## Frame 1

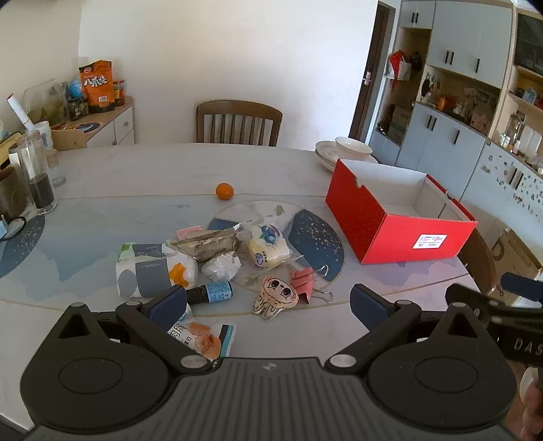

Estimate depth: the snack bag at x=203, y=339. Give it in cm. 25.9 centimetres
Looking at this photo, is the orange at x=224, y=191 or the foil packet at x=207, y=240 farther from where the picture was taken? the orange
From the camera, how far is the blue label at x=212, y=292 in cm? 30.6 centimetres
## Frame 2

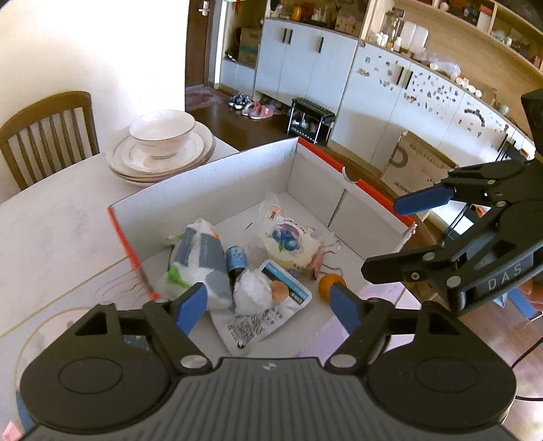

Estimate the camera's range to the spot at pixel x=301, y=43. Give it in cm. 170.5 centimetres
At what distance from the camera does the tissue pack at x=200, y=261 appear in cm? 25.4 centimetres
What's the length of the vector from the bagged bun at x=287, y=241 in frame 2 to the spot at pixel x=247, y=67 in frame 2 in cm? 262.9 centimetres
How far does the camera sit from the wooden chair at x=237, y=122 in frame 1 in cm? 128.1 centimetres
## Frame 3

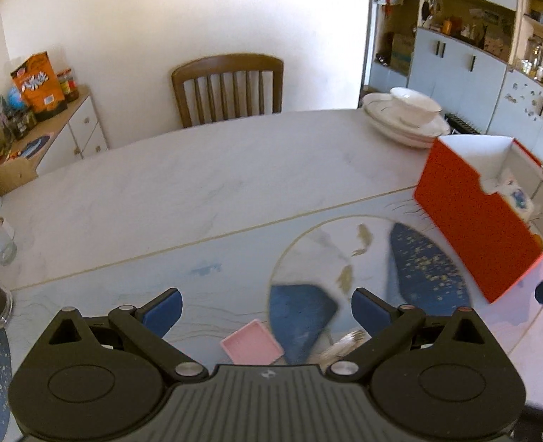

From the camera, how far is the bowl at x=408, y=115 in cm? 44.2 centimetres
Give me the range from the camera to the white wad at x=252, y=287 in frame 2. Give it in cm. 25.2 centimetres
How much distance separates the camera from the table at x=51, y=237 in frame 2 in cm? 29.0 centimetres
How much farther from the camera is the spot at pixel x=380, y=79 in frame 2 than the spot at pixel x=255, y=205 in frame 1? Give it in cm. 92.7 centimetres
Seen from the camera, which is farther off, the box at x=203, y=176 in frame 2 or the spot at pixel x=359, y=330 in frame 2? the box at x=203, y=176 in frame 2
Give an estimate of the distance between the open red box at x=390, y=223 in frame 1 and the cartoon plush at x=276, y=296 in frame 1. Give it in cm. 20.9 centimetres
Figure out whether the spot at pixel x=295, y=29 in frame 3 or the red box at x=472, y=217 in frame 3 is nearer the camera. the red box at x=472, y=217 in frame 3
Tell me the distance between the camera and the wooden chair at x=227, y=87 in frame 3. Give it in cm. 101.2 centimetres
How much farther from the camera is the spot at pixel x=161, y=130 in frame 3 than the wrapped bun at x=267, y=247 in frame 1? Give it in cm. 69.2 centimetres
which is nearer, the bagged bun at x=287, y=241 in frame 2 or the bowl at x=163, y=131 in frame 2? the bagged bun
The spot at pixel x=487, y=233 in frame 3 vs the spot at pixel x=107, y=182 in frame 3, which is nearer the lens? the spot at pixel x=487, y=233 in frame 3
